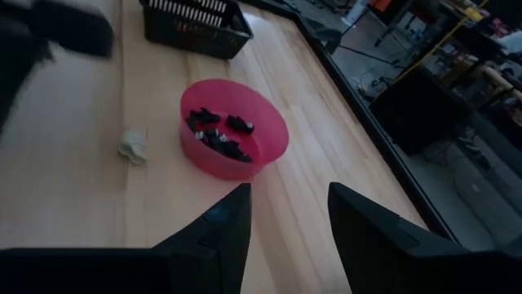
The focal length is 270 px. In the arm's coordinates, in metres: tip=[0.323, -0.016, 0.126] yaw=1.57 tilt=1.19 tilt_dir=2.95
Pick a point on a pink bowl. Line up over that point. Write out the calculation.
Pink bowl: pixel (220, 95)
Spot straight below the gripper: (196, 293)
Offset right in the picture ≈ -0.019 m (measured in the arm's xy plane; from this camera angle, the point appears right of the landing spot)
Offset up in the picture ≈ 0.201 m
Picture right, in the arm's axes = (cos(yaw), sin(yaw)) = (cos(1.57), sin(1.57)) = (0.001, 1.000)
Picture up, in the arm's axes = (-sin(yaw), cos(yaw)) = (-1.000, 0.001)
Move = offset right · picture right + offset up · picture up = -0.019 · (0.001, 1.000) + 0.201 · (-1.000, 0.001) = (-0.201, -0.019) m
New position = tip + move = (0.323, -0.016) + (-0.201, -0.019) = (0.122, -0.035) m
Length of the move = √((-0.201)² + (-0.019)²) = 0.202 m
Lined up to begin with (within 0.02 m)? 0.202 ≥ 0.02, so no
